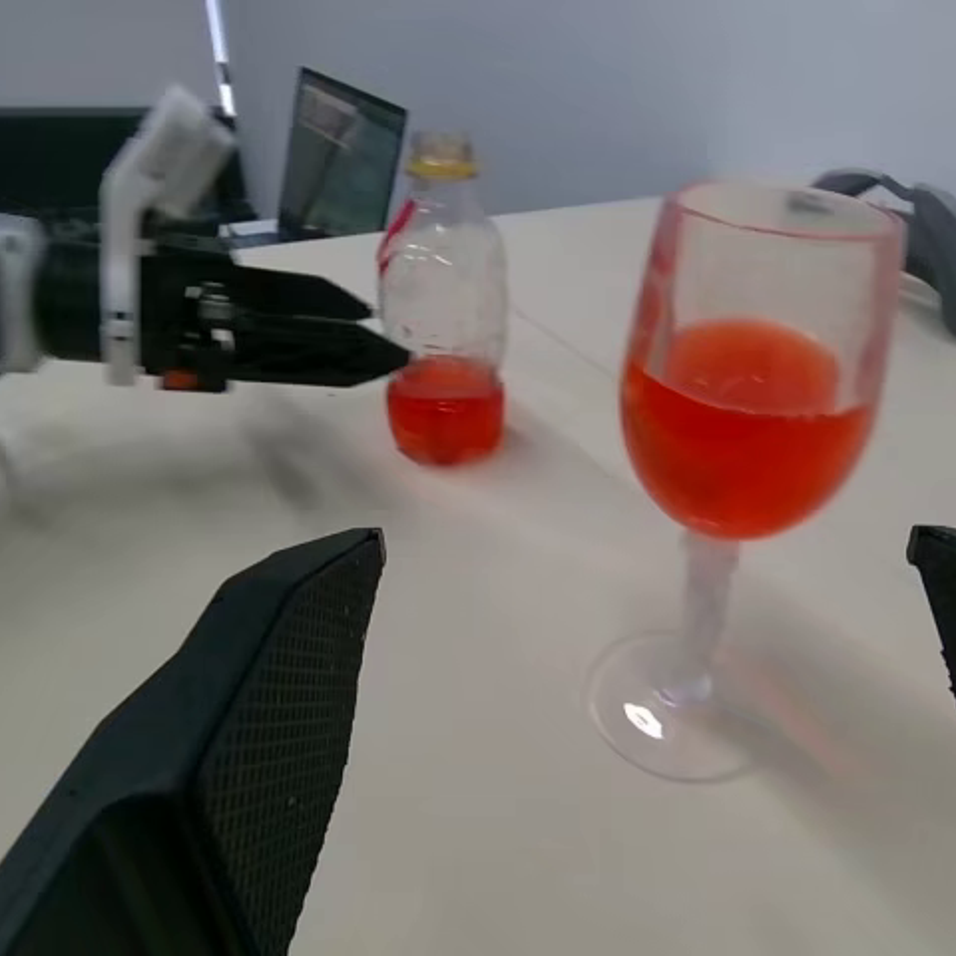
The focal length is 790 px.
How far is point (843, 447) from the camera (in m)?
0.19
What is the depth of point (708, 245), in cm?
17.1
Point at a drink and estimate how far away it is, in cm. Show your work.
Position in the image: (741, 439)
Opposite edges: (624, 429), (869, 429)
Apparent span = 869 − 624 = 245 px
Physical span ≈ 6.0 cm
Depth = focal length × physical span / apparent span = 790 × 6.0 / 245 = 19.3 cm
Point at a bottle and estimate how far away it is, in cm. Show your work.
Position in the image: (445, 283)
Opposite edges: (436, 133), (451, 463)
Apparent span = √((451 − 436)² + (463 − 133)²) = 330 px
Physical span ≈ 14.9 cm
Depth = focal length × physical span / apparent span = 790 × 14.9 / 330 = 35.7 cm
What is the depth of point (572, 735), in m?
0.26
